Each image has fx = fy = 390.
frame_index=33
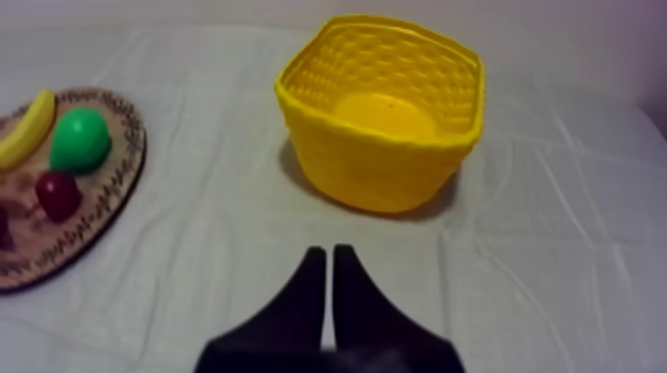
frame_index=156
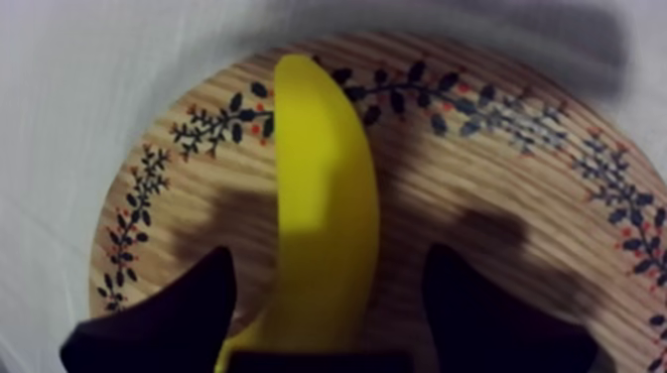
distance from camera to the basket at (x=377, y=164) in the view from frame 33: 12 inches
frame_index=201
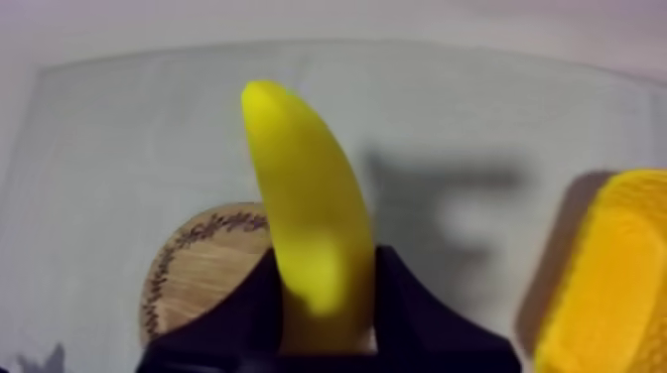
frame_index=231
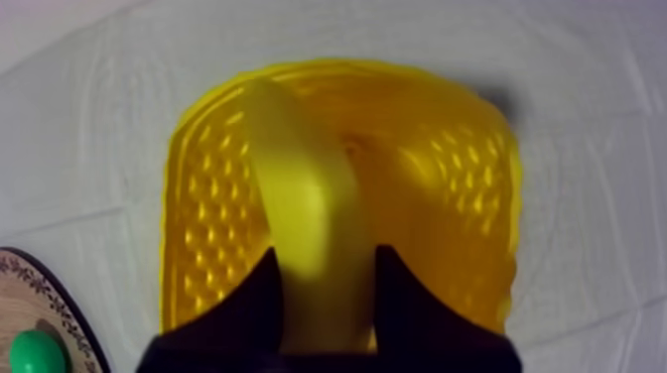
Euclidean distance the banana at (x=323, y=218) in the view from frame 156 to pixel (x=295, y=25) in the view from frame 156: 3 inches
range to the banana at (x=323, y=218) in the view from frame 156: 4 inches
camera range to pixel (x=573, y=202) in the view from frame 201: 14 inches
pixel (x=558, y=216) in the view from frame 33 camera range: 16 inches
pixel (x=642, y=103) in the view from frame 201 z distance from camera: 14 inches
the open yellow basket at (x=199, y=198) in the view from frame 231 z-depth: 8 inches
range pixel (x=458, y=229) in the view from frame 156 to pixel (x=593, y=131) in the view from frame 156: 2 inches
